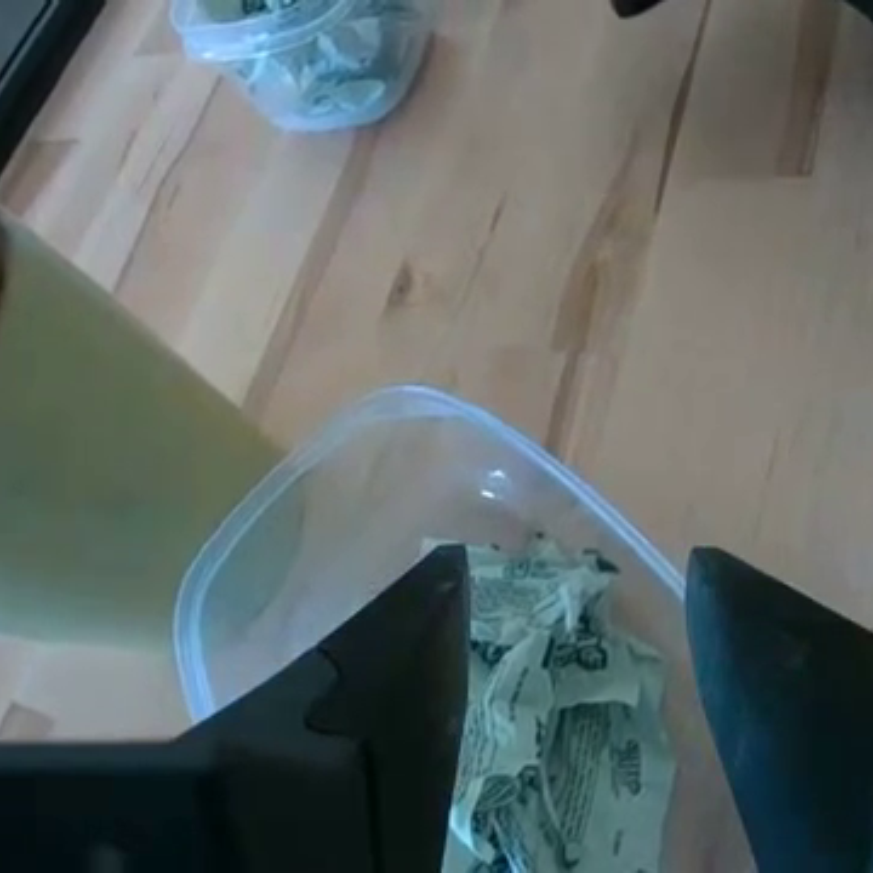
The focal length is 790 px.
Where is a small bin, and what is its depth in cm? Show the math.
Location: (321, 56)
Edge pixels: (214, 65), (420, 65)
Size in pixels = 420 - 214 = 206 px
Real size: about 7.7 cm
Distance from the camera = focal length * real size / size in pixels = 790 * 7.7 / 206 = 29.5 cm
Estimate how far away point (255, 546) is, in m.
0.21
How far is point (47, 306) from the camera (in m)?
0.16
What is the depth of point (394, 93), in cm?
30.4
